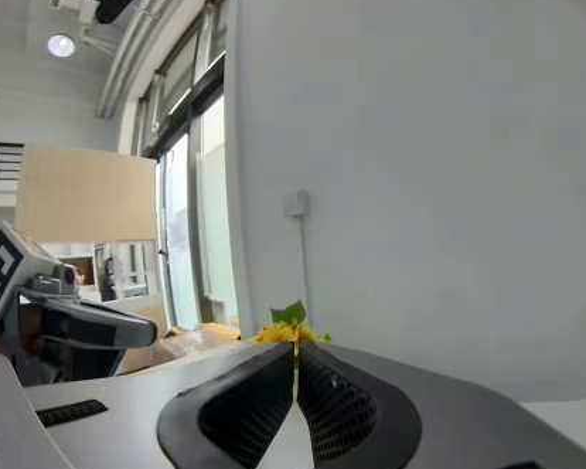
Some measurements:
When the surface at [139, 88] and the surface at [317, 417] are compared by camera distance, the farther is the surface at [139, 88].
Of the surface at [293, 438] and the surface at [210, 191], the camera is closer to the surface at [293, 438].
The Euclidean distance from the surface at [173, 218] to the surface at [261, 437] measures 239.7 centimetres.
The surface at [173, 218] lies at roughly 210.1 centimetres from the camera.
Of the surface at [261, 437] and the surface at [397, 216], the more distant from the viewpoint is the surface at [397, 216].
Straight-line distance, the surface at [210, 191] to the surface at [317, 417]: 173.0 centimetres.
